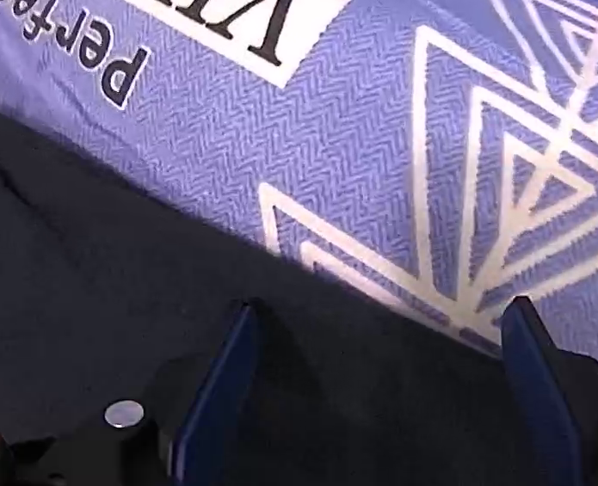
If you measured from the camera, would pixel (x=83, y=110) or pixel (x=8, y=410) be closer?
pixel (x=8, y=410)

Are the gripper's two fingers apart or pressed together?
apart

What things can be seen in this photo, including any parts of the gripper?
a patterned fabric, a dark fabric or surface, and two gripper fingers

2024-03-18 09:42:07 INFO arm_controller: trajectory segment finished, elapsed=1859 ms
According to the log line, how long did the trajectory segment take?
1859 ms

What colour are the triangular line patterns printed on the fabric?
cream or off-white

